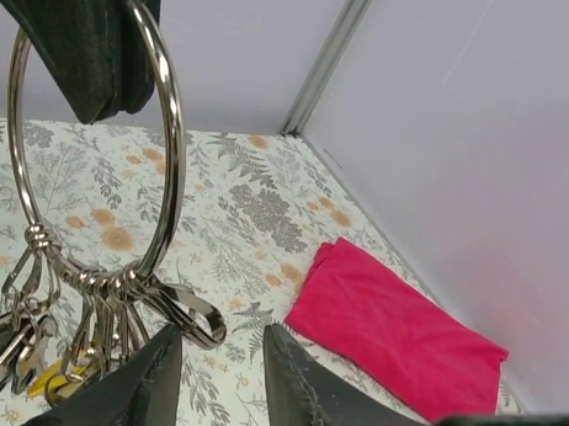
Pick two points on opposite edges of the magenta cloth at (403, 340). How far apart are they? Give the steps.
Real size ≈ 29.5 cm
Edges: (307, 275), (496, 403)
Size in pixels = √((496 − 307)² + (403 − 275)²) = 228 px
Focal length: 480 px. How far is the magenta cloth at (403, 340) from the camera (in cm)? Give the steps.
Depth = focal length × real size ÷ size in pixels = 480 × 29.5 ÷ 228 = 62.1 cm
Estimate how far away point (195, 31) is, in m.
0.774
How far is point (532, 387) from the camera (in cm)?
68.4
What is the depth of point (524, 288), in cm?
67.9
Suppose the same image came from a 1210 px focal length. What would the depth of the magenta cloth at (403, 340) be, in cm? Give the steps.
Depth = focal length × real size ÷ size in pixels = 1210 × 29.5 ÷ 228 = 156.6 cm
